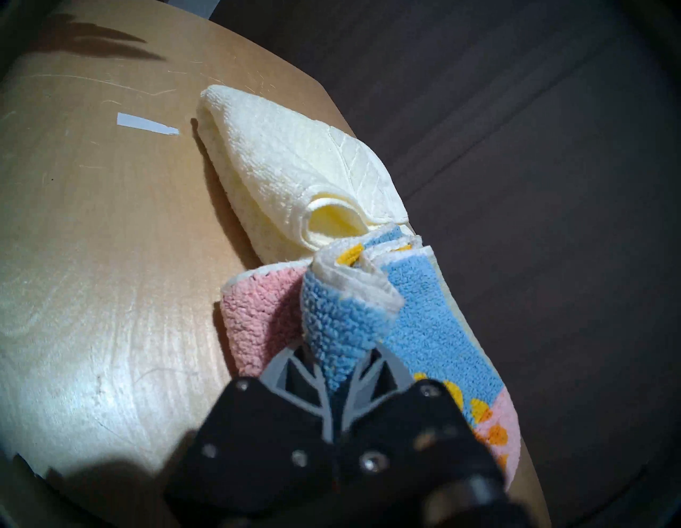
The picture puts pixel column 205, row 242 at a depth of 5.7 inches.
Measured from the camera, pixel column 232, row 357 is 4.7 inches away.
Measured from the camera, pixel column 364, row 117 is 43.7 inches away.
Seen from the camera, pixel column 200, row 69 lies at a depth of 9.5 inches.
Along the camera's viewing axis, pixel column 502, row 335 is 30.3 inches out.
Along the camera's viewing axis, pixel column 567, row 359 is 25.0 inches out.
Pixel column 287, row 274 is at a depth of 4.6 inches.
